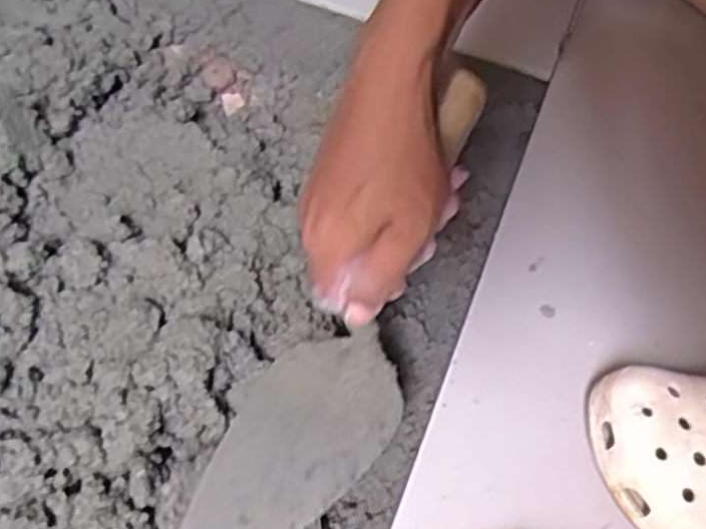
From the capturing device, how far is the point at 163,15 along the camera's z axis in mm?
636

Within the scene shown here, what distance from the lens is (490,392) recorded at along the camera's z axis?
45.4cm

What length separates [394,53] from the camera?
13.92 inches

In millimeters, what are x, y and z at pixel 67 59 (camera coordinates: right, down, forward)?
(-217, -156, 585)

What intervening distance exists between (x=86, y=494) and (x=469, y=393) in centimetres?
22.3

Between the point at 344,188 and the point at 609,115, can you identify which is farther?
the point at 609,115

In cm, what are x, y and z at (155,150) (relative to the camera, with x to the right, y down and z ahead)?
(-14.2, -8.2, 55.1)

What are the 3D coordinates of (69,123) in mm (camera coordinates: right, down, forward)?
(-201, -100, 542)

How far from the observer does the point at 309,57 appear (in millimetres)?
625

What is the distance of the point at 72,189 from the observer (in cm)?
53.2

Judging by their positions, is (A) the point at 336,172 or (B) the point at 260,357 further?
(B) the point at 260,357

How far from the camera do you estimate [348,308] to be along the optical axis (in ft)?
1.279

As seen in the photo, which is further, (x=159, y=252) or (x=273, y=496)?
(x=159, y=252)

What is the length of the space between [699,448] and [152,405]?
0.300 metres

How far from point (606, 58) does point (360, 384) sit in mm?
388

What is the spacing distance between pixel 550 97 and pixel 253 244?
0.880 ft

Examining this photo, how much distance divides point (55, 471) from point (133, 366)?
71 mm

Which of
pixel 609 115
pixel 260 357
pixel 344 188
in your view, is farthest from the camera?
pixel 609 115

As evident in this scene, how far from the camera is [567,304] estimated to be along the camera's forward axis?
494 millimetres

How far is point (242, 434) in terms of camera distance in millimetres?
425

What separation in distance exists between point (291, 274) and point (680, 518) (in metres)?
0.274

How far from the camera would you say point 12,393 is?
0.440 m

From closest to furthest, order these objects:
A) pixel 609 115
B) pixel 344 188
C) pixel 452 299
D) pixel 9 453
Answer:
pixel 344 188, pixel 9 453, pixel 452 299, pixel 609 115
